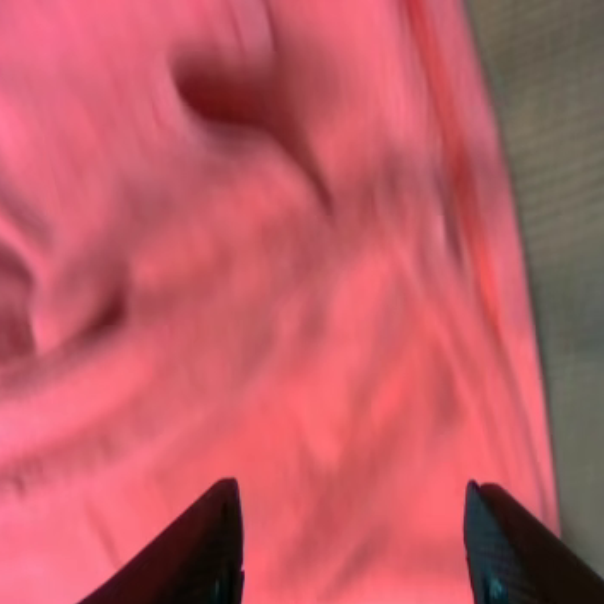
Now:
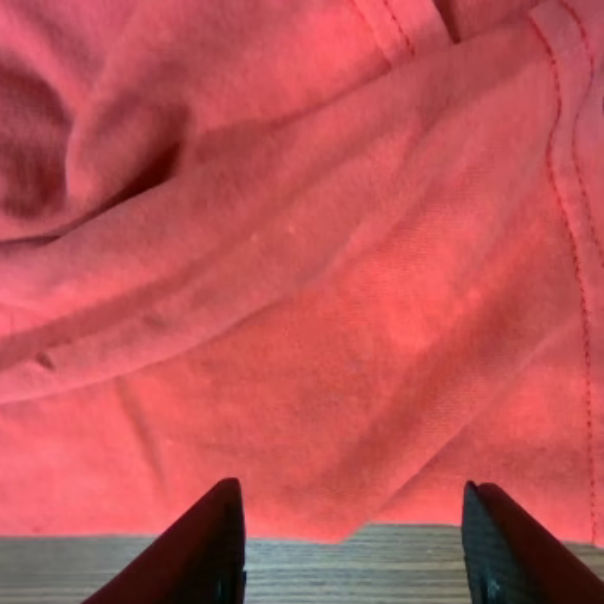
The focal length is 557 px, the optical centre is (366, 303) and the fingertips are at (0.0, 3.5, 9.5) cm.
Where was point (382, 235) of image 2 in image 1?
[290, 364]
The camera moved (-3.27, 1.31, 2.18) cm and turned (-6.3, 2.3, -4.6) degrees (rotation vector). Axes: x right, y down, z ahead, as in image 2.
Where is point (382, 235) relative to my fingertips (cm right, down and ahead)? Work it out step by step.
Match in image 1: (290, 364)
Lens distortion: small
With the camera's turn undone = (290, 364) rotated by (6.3, -2.3, 4.6) degrees = (265, 296)
Shift in x = 265 - 382 = -117 px
Pixels from centre = 265 - 366 = -101 px
Depth = (focal length · move right - pixels from centre · move ahead) / shift = (557 · (-3.27) - (-101) · 2.18) / (-117) = (-1821.39 - (-220.18)) / (-117) = -1601.21 / (-117) = 13.7 cm
Right of the camera = (x - centre x) · depth / focal length = (382 - 366) · 13.7 / 557 = 0.4 cm
Down from the camera = (y - centre y) · depth / focal length = (235 - 303) · 13.7 / 557 = -1.7 cm
Offset = (right, down, depth) - fingertips = (0.4, -1.7, 13.7) - (0.0, 3.5, 9.5) = (0.4, -5.2, 4.2) cm
Is that point where the fingertips would close? no
